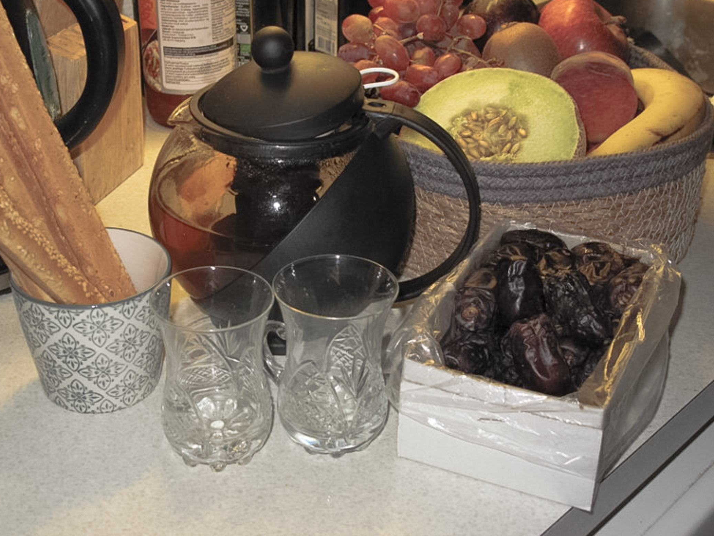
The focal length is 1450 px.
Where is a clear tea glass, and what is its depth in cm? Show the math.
Pixel: (215, 364)
Edges: (211, 267), (218, 469)
Size in the image = √((218 - 211)² + (469 - 267)²) = 202 px
Real size ≈ 9.8 cm
Depth = focal length · real size / size in the image = 1450 · 9.8 / 202 = 70.3 cm
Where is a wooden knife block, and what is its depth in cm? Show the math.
Pixel: (117, 120)
Edges: (76, 25), (115, 187)
Size in the image = √((115 - 76)² + (187 - 25)²) = 167 px
Real size ≈ 10.7 cm
Depth = focal length · real size / size in the image = 1450 · 10.7 / 167 = 92.9 cm
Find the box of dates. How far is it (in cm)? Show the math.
Pixel: (534, 360)
Edges: (399, 455), (672, 266)
Size in the image = √((672 - 399)² + (455 - 266)²) = 332 px
Real size ≈ 15.7 cm
Depth = focal length · real size / size in the image = 1450 · 15.7 / 332 = 68.6 cm
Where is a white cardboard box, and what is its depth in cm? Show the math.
Pixel: (528, 417)
Edges: (399, 444), (666, 355)
Size in the image = √((666 - 399)² + (444 - 355)²) = 281 px
Real size ≈ 12.9 cm
Depth = focal length · real size / size in the image = 1450 · 12.9 / 281 = 66.6 cm
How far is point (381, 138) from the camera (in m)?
0.730
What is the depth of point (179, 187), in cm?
75.2
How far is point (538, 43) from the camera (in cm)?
88.4
